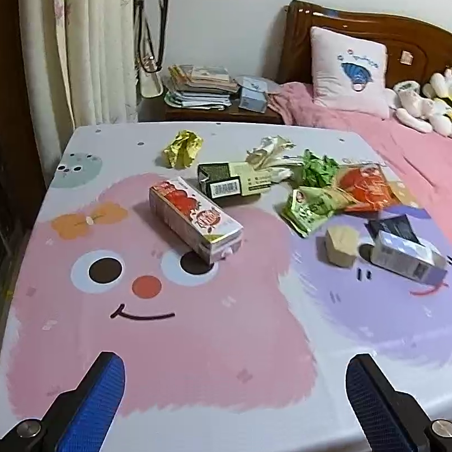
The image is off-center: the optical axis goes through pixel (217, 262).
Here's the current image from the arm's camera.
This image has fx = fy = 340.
<question>Write the position of the yellow wad relative to the camera as x, y, z, in centimetres, using the axes x right, y up, z backward.</question>
<answer>(-9.1, 20.8, -57.0)</answer>
